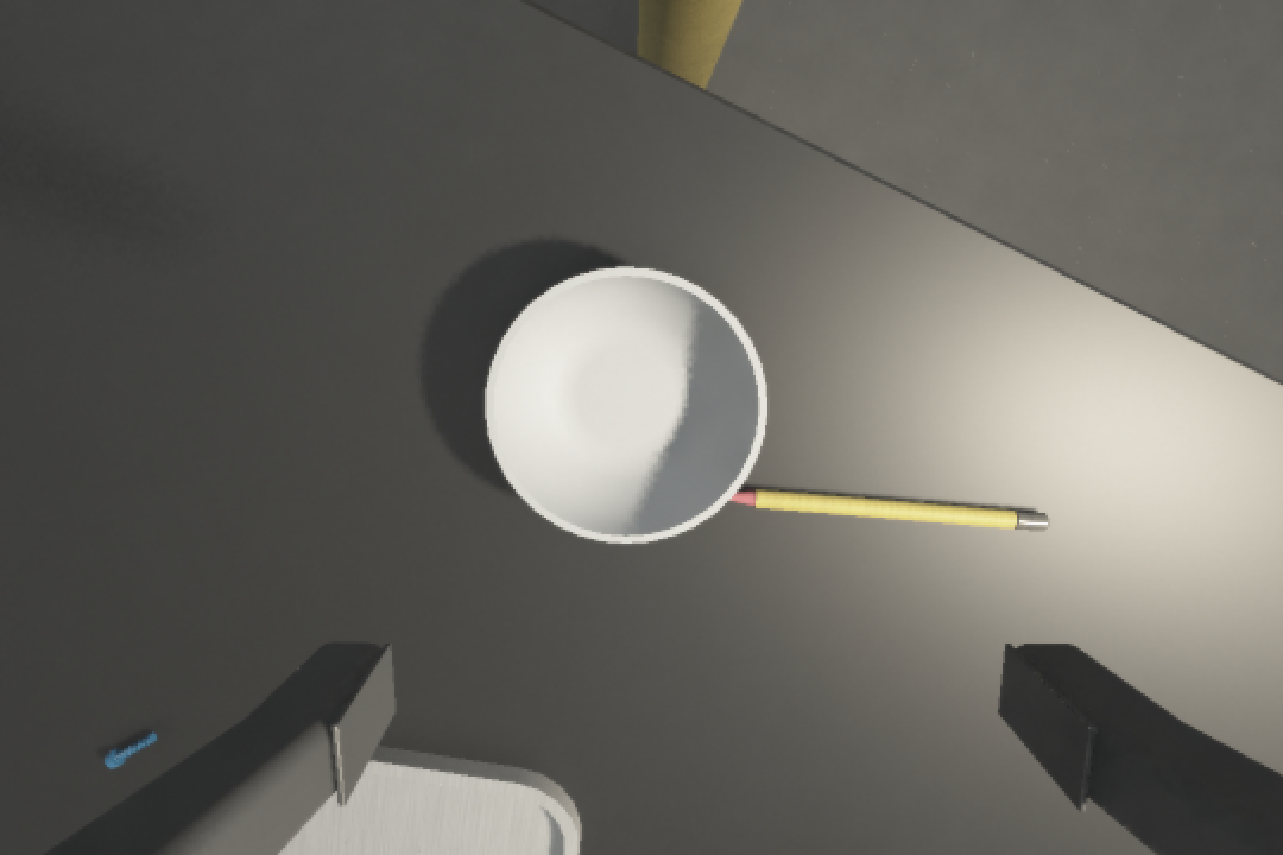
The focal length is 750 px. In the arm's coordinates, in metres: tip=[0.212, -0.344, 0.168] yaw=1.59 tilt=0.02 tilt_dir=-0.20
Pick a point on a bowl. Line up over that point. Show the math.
Bowl: at (626, 404)
Going straight down, the gripper lands at: (655, 400)
Error right in the picture ≈ -0.012 m
Error up in the picture ≈ -0.002 m
Picture right, in the arm's axes = (cos(yaw), sin(yaw)) = (cos(1.59), sin(1.59)) = (-0.019, 1.000)
Picture up, in the arm's axes = (-sin(yaw), cos(yaw)) = (-1.000, -0.019)
Move = error right * picture right + error up * picture up = -0.012 * (-0.019, 1.000) + (-0.002) * (-1.000, -0.019) = (0.002, -0.012) m
Target = tip + move = (0.212, -0.344) + (0.002, -0.012) = (0.214, -0.356) m
Length of the move = sqrt(0.002^2 + (-0.012)^2) = 0.012 m
Lined up before the move (within 0.02 m)? 0.012 < 0.02, so yes
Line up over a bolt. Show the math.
Bolt: at (124, 754)
Going straight down, the gripper lands at: (655, 400)
Error right in the picture ≈ -0.243 m
Error up in the picture ≈ -0.164 m
Picture right, in the arm's axes = (cos(yaw), sin(yaw)) = (cos(1.59), sin(1.59)) = (-0.019, 1.000)
Picture up, in the arm's axes = (-sin(yaw), cos(yaw)) = (-1.000, -0.019)
Move = error right * picture right + error up * picture up = -0.243 * (-0.019, 1.000) + (-0.164) * (-1.000, -0.019) = (0.169, -0.240) m
Target = tip + move = (0.212, -0.344) + (0.169, -0.240) = (0.381, -0.584) m
Length of the move = sqrt(0.169^2 + (-0.240)^2) = 0.294 m
Lined up before the move (within 0.02 m)? 0.294 >= 0.02, so no
